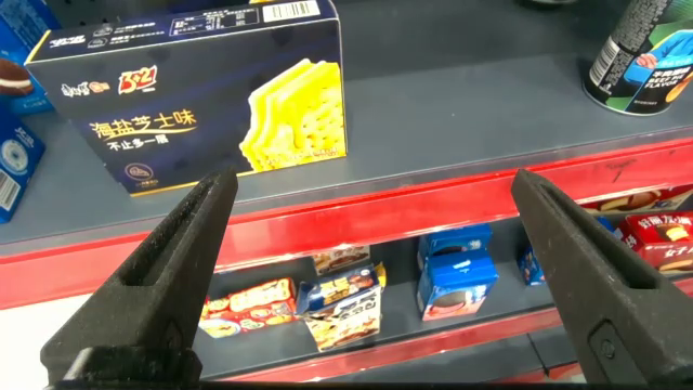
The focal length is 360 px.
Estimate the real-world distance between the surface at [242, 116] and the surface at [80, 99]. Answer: ~0.088 m
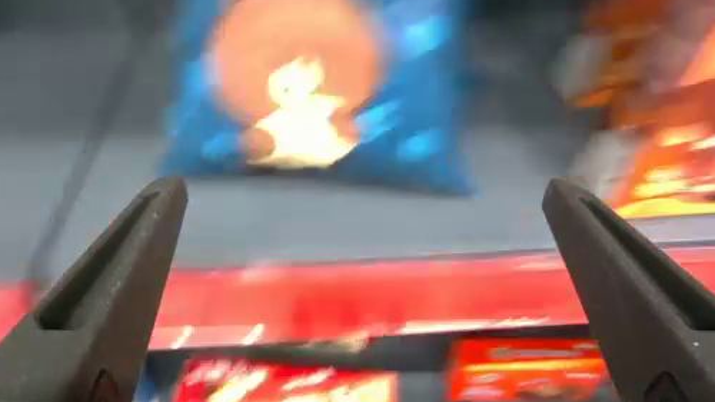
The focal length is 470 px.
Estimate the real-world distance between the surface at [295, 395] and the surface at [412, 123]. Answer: ~0.373 m
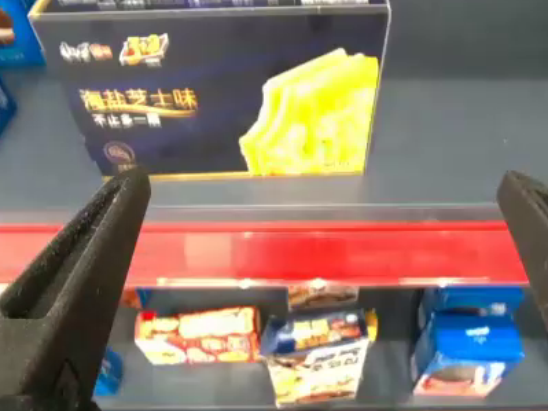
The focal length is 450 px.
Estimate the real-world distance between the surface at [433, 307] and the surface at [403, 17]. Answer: ~0.341 m
